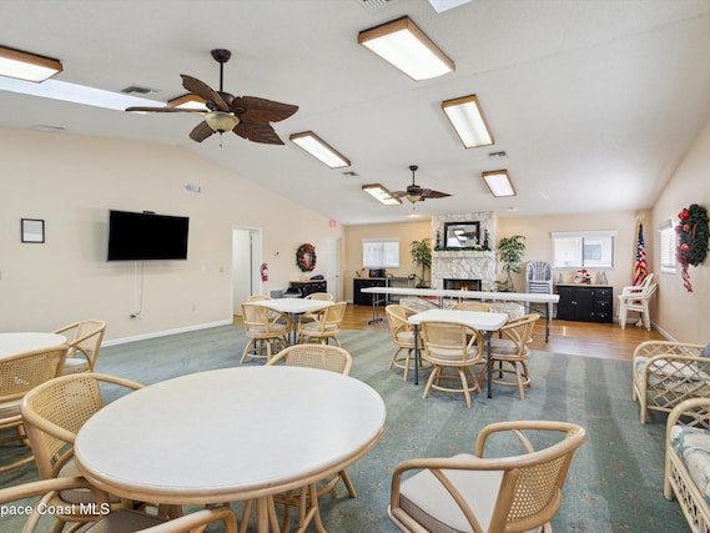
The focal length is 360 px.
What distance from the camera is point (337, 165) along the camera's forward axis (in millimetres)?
6480

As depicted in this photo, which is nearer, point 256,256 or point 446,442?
point 446,442

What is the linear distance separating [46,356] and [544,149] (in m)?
6.17

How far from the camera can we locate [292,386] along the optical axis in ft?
5.44

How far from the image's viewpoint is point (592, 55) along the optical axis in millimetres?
3460

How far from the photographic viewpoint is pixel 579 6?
274 cm

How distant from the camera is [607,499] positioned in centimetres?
206

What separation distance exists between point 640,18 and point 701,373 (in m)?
2.81

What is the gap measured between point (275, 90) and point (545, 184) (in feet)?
17.2

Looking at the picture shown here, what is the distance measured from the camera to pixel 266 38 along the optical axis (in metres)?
2.99

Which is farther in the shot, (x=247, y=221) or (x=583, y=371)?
(x=247, y=221)

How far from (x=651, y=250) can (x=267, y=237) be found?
8.27 meters

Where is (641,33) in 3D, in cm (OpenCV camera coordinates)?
(243, -199, 317)

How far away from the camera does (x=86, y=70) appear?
3335 millimetres

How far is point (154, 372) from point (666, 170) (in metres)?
7.99

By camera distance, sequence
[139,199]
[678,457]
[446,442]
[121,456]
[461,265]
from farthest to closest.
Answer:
[461,265], [139,199], [446,442], [678,457], [121,456]

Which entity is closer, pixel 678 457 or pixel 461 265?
pixel 678 457

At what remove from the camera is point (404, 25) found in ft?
9.23

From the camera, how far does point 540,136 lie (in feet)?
16.7

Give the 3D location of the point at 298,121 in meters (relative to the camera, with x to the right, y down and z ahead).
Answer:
(-0.80, -2.04, 5.02)

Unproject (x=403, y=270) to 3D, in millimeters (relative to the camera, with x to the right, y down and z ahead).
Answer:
(1434, 112, 10835)

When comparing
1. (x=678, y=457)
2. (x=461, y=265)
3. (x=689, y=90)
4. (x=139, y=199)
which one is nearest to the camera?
(x=678, y=457)

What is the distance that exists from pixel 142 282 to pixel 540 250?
8792mm
